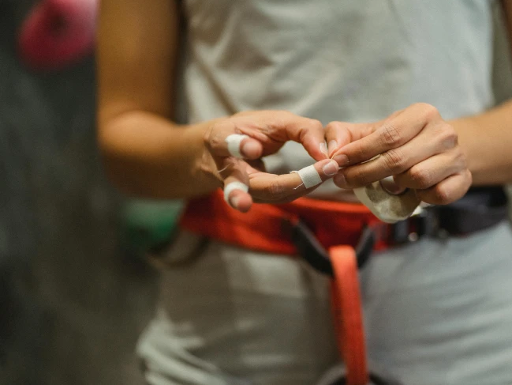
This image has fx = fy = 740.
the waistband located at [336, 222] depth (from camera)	68.3 cm
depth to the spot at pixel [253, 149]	54.1 cm
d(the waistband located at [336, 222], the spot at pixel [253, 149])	16.8 cm
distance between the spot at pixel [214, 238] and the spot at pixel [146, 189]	8.4 cm
